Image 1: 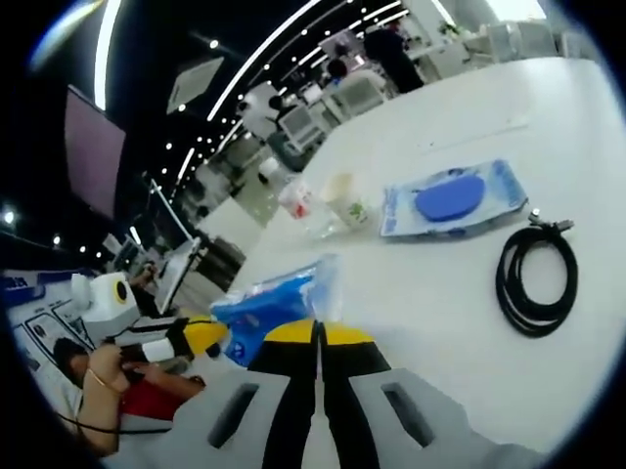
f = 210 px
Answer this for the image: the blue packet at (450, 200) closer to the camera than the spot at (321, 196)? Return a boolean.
True
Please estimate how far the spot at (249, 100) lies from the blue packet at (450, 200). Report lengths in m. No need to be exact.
3.9
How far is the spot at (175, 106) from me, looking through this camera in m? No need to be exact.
2.3
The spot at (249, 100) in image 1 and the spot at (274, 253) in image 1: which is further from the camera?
spot at (249, 100) in image 1
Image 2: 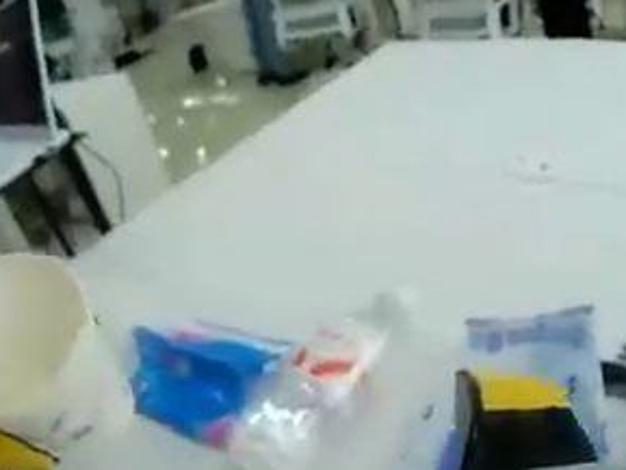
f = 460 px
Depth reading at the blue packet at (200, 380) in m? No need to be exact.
0.3
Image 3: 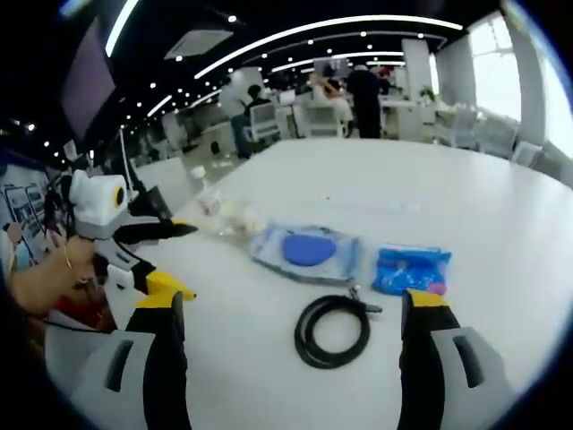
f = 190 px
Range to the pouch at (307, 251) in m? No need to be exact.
0.3
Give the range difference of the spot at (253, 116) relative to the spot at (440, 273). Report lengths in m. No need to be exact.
2.3
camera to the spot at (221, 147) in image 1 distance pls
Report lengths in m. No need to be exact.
4.4
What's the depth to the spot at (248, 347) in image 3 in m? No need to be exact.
0.2
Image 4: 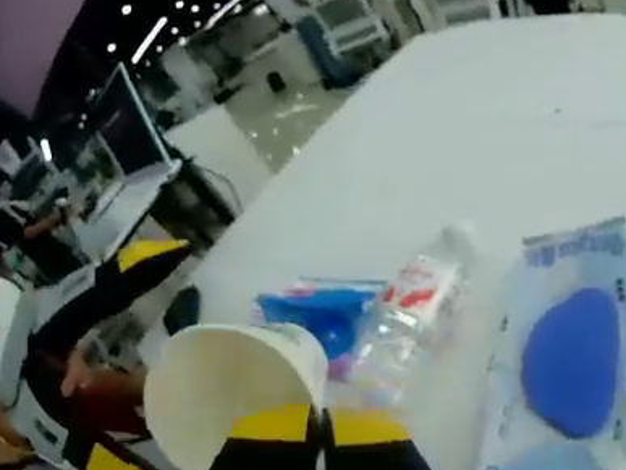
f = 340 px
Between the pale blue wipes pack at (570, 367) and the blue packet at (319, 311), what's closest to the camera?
pale blue wipes pack
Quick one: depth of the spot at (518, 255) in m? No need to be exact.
0.3
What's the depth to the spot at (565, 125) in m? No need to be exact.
0.4
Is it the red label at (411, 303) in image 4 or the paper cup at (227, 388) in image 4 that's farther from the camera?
red label
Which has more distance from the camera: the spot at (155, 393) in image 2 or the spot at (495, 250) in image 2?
spot at (495, 250) in image 2
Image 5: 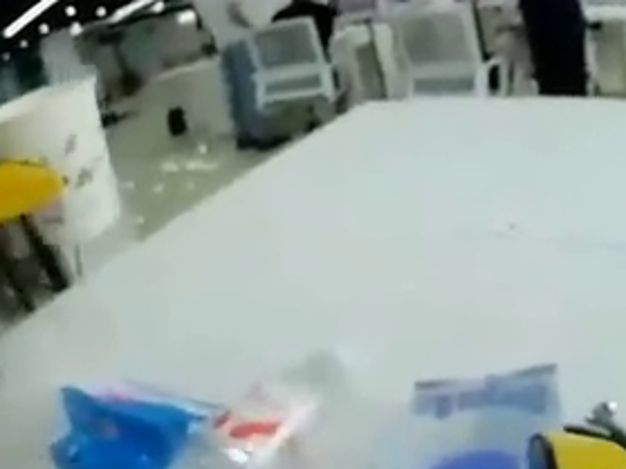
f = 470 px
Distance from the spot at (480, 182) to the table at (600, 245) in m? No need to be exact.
0.2
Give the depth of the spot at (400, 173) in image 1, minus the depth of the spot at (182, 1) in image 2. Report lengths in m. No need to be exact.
-4.1
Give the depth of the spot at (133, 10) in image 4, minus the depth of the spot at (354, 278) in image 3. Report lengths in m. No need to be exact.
3.3
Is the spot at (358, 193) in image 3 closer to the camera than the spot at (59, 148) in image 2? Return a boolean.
True
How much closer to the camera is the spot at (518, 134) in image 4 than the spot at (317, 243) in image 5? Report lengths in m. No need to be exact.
0.2
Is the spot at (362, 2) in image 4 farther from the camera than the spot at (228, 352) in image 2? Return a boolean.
True
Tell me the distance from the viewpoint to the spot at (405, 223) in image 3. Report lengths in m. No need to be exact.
0.4
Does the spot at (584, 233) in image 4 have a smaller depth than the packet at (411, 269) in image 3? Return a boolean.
True
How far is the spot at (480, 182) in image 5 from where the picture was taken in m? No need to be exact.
0.6
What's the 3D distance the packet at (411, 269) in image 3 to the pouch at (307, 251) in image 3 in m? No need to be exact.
0.2
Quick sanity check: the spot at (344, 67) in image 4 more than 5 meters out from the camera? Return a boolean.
False
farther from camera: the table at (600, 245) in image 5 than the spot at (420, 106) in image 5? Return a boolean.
False
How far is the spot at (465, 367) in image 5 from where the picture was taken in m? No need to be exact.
0.3
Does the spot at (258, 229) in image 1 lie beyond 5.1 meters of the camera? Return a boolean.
False
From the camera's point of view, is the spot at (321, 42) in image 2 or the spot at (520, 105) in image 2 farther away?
spot at (321, 42) in image 2
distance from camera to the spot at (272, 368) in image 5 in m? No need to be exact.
0.4
